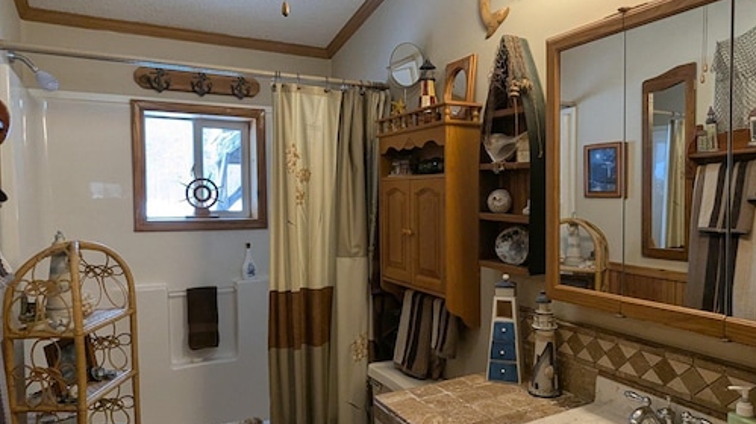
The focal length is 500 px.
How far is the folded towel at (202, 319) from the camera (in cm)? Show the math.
Opposite edges: (201, 286), (203, 351)
Real size ≈ 37.1 cm
Size in the image = √((203 - 201)² + (351 - 286)²) = 65 px
Distance = focal length × real size / size in the image = 500 × 37.1 / 65 = 285.4 cm
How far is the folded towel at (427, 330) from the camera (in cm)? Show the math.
Opposite edges: (433, 296), (418, 379)
Real size ≈ 33.7 cm
Size in the image = √((433 - 418)² + (379 - 296)²) = 84 px
Distance = focal length × real size / size in the image = 500 × 33.7 / 84 = 200.6 cm
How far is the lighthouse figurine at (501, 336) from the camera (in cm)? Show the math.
Opposite edges: (504, 275), (503, 383)
Real size ≈ 35.4 cm
Size in the image = √((504 - 503)² + (383 - 275)²) = 108 px
Distance = focal length × real size / size in the image = 500 × 35.4 / 108 = 163.9 cm
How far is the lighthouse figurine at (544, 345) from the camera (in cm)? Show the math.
Opposite edges: (542, 291), (547, 399)
Real size ≈ 32.6 cm
Size in the image = √((547 - 542)² + (399 - 291)²) = 108 px
Distance = focal length × real size / size in the image = 500 × 32.6 / 108 = 150.9 cm
